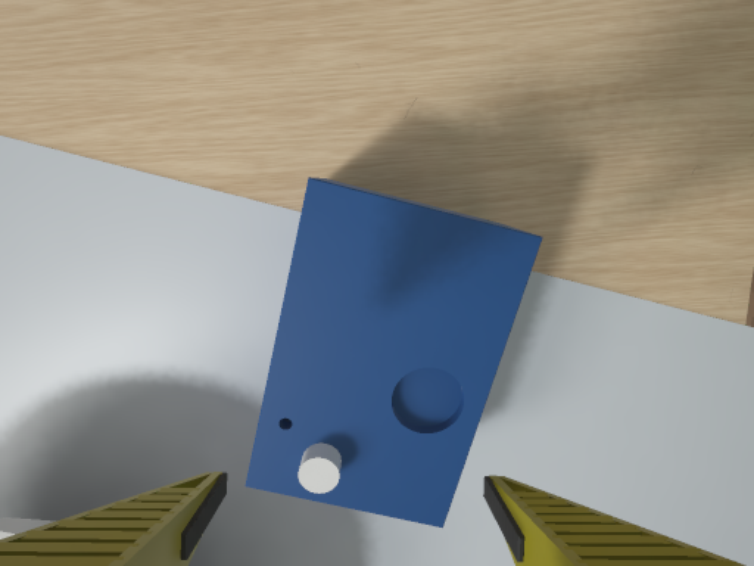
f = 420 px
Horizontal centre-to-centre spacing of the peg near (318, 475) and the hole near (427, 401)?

50 millimeters

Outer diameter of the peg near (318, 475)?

16 millimeters

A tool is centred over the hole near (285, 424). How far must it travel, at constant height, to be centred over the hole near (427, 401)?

57 millimeters

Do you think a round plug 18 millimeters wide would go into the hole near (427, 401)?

yes

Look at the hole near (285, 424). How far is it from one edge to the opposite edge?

5 millimeters

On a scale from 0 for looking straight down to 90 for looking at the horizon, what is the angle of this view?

14°

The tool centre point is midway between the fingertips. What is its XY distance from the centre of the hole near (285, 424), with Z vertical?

36 millimeters

